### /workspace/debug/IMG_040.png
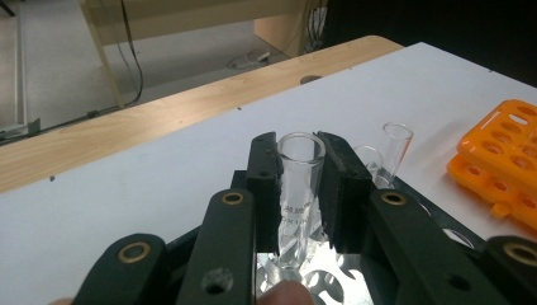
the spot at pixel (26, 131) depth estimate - 131.5 centimeters
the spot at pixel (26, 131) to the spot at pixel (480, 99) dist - 173.7 centimeters
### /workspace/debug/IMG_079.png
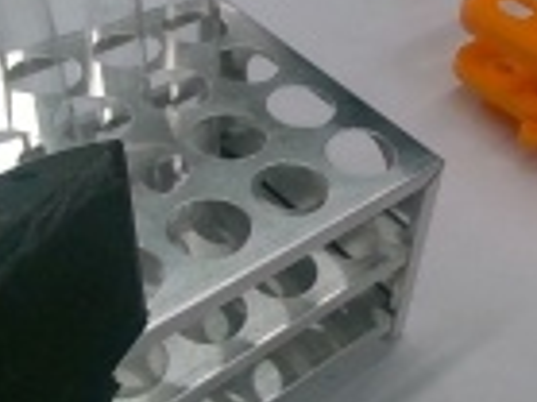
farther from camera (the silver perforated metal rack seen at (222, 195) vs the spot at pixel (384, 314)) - The spot at pixel (384, 314)
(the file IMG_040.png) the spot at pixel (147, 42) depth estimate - 203.3 centimeters
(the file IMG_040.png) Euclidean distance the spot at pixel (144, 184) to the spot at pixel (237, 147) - 9.4 centimeters
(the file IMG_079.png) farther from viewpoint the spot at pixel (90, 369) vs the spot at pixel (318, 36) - The spot at pixel (318, 36)
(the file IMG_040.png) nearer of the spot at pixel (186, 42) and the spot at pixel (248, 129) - The spot at pixel (248, 129)
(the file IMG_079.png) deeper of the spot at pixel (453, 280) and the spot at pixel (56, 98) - The spot at pixel (453, 280)
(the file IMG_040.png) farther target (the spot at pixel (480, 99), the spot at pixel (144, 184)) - The spot at pixel (480, 99)
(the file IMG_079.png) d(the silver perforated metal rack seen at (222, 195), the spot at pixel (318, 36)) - 20.4 centimeters
